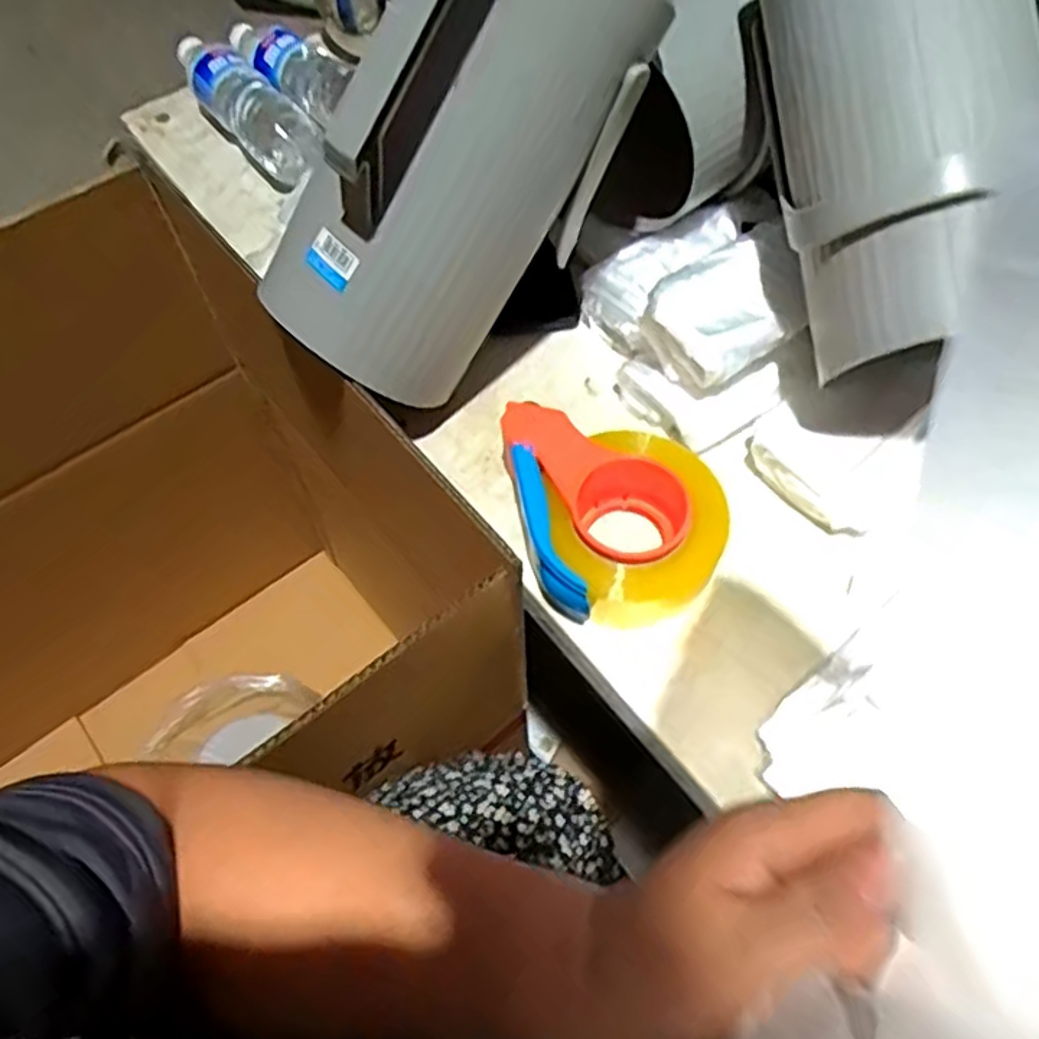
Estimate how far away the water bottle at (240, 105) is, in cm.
79.1
